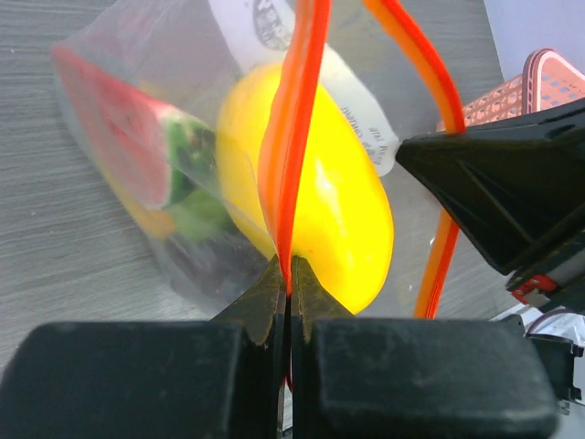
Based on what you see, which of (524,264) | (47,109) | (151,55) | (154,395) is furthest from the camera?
(151,55)

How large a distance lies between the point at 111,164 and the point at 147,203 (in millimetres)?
53

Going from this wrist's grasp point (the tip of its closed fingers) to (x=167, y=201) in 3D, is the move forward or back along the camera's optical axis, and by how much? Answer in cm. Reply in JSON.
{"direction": "forward", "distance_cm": 19.6}

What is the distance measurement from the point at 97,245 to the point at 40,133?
117 millimetres

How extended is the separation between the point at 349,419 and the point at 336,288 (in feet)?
0.401

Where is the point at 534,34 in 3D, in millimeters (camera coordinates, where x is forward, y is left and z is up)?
(663, -453, 350)

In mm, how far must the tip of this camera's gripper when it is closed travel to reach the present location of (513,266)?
100

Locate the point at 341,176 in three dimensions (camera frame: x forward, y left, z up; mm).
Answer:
(155, -21, 19)

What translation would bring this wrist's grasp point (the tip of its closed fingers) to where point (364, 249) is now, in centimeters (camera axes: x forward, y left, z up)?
(0.5, -3.3, 0.5)

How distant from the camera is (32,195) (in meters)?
0.325

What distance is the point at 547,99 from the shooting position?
51.0cm

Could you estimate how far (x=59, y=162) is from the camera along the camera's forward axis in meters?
0.339

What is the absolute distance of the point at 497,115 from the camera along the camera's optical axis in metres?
0.446

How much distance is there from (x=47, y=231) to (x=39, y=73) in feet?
0.502

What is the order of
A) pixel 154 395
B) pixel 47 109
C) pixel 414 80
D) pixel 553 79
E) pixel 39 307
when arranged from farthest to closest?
pixel 414 80 > pixel 553 79 > pixel 47 109 > pixel 39 307 > pixel 154 395

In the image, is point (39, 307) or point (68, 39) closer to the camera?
point (39, 307)

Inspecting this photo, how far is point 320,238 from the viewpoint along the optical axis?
147 millimetres

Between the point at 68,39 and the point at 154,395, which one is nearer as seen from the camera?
the point at 154,395

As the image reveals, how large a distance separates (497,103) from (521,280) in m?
0.387

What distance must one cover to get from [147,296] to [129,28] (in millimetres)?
285

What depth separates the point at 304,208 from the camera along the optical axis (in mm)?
145

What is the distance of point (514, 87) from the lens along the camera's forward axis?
1.413 feet

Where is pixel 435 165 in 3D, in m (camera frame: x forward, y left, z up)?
(0.177, -0.071, 0.027)

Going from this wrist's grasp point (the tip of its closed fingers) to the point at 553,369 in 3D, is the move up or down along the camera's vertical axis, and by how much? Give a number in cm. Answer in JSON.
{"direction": "down", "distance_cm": 16.4}

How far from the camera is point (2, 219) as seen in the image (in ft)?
1.028

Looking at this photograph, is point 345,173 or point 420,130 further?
point 420,130

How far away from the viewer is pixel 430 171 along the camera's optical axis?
0.181 metres
